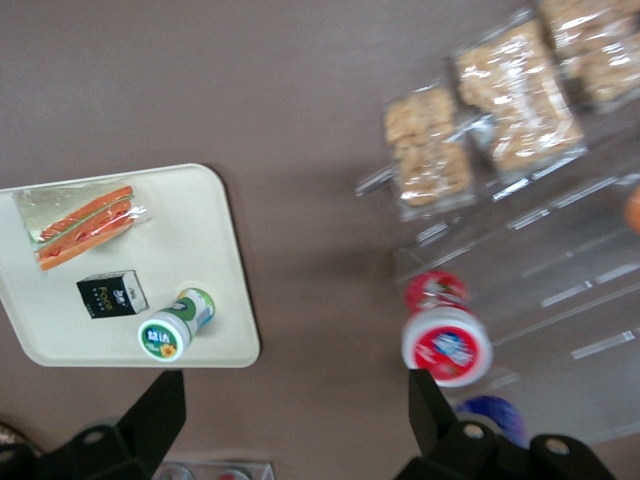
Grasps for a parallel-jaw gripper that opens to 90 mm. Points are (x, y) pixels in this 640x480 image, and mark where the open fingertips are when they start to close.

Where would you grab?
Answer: [[151, 303], [199, 348]]

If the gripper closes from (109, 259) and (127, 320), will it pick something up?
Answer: Yes

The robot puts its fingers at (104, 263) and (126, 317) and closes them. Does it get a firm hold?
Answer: Yes

